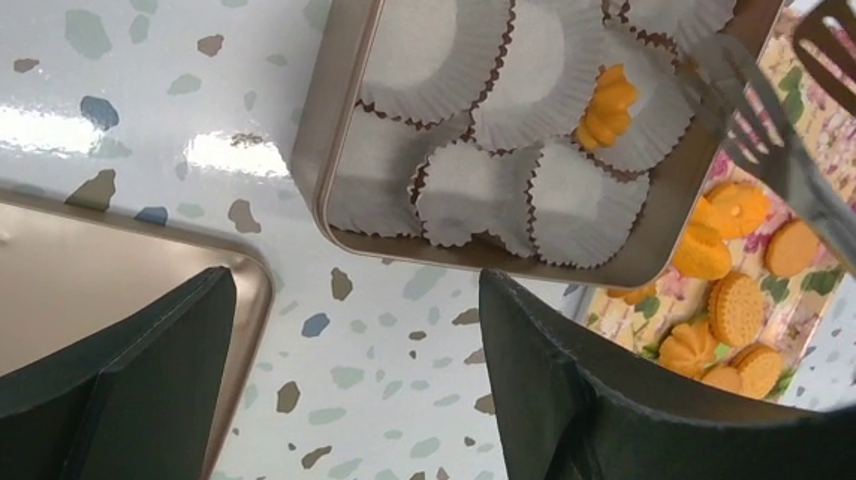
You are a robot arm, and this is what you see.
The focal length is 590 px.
Sliding the large round orange cookie at (738,305) straight sideways out of the frame, which way is the shorter trip, right or left?
[A] right
[B] left

A

Within the frame, could more equal-width items be lined up side by side to the left of the large round orange cookie at (738,305) than to its right?
[A] yes
[B] no

A

